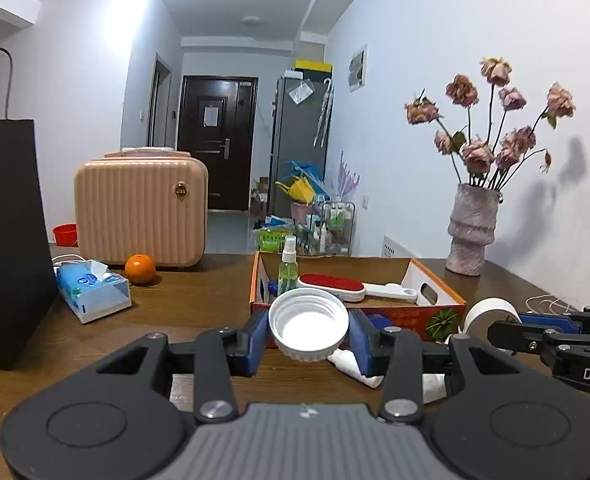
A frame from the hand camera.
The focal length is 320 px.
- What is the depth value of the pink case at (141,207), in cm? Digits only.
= 60.2
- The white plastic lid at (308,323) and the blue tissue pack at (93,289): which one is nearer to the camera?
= white plastic lid
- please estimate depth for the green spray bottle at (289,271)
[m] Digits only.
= 0.517
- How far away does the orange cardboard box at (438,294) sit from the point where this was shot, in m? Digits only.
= 0.519
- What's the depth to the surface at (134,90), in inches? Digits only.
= 100.8
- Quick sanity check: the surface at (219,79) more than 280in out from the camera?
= No
